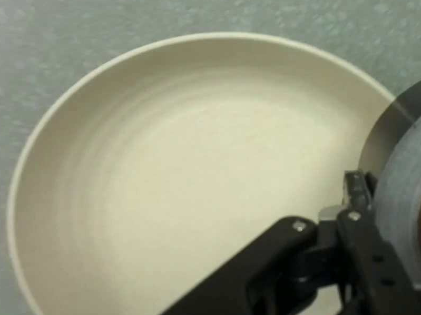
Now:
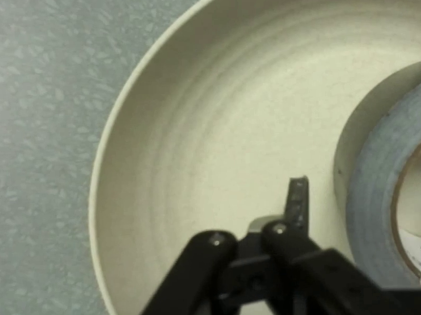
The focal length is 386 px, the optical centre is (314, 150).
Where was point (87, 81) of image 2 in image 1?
[27, 84]
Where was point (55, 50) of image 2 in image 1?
[2, 53]
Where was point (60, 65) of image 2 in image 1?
[5, 66]
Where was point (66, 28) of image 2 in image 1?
[15, 37]
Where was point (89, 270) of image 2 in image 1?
[4, 236]
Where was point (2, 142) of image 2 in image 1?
out of view
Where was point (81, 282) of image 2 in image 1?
out of view
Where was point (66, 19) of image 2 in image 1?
[16, 30]
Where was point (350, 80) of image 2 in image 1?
[252, 128]
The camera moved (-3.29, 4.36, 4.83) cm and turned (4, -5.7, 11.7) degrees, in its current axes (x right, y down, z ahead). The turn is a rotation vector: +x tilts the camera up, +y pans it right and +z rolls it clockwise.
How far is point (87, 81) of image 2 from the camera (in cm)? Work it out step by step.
Match in image 1: (27, 84)
Lens distortion: small
Corrected for the turn = (27, 84) rotated by (-4, 5.7, -11.7) degrees = (79, 166)
Parallax in y = 166 - 81 = 85 px
Pixels from centre = 166 - 150 = 16 px
Depth = (focal length × move down - pixels from centre × move ahead) / parallax = (386 × 4.36 - 16 × 4.83) / 85 = (1682.96 - 77.28) / 85 = 1605.68 / 85 = 18.9 cm
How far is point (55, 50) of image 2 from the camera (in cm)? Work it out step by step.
Match in image 1: (2, 53)
Lens distortion: small
Corrected for the turn = (2, 53) rotated by (-4, 5.7, -11.7) degrees = (54, 143)
Parallax in y = 143 - 50 = 93 px
Pixels from centre = 143 - 150 = -7 px
Depth = (focal length × move down - pixels from centre × move ahead) / parallax = (386 × 4.36 - (-7) × 4.83) / 93 = (1682.96 - (-33.81)) / 93 = 1716.77 / 93 = 18.5 cm
